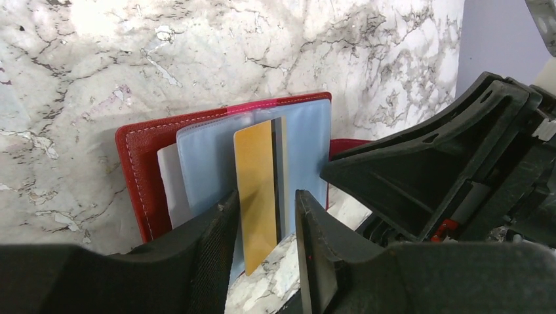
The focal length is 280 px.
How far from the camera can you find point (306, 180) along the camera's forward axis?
210mm

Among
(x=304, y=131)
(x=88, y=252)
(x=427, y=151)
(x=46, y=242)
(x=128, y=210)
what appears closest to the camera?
(x=88, y=252)

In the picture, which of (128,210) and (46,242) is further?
(128,210)

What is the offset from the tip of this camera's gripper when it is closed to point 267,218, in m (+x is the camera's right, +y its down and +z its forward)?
(-0.001, 0.017, 0.025)

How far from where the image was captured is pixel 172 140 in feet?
0.411

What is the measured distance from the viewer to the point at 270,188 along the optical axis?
17.2cm

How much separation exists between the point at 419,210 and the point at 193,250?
0.510 feet

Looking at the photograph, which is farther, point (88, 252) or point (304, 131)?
point (304, 131)

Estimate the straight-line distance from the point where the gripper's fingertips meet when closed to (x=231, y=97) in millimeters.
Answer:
60

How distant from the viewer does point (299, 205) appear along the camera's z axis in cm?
12.7

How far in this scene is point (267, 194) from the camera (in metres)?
0.171

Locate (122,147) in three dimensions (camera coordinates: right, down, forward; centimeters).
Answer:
(-6.2, -0.5, 11.0)

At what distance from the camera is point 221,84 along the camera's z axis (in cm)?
15.6

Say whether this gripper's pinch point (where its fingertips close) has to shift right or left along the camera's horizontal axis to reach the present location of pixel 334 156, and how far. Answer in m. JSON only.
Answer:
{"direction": "right", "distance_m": 0.050}

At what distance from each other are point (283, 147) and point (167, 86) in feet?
0.253

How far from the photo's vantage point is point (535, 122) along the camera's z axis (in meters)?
0.128

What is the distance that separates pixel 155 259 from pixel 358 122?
0.811ft

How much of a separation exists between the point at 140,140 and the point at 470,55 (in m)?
0.599

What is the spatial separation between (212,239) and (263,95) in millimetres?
112

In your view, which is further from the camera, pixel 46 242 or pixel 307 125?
pixel 307 125

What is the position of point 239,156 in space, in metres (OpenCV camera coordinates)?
(-0.021, -0.002, 0.144)

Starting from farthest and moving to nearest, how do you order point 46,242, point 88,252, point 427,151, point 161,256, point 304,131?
1. point 304,131
2. point 427,151
3. point 46,242
4. point 161,256
5. point 88,252

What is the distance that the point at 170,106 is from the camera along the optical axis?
0.137 metres

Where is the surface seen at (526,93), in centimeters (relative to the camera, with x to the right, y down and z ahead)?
(11.4, -3.1, 13.0)

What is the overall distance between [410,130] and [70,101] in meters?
0.194

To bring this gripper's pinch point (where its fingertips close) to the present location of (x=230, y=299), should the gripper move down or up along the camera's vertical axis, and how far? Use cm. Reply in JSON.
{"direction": "down", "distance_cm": 7.6}

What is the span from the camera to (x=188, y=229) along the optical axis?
0.297 feet
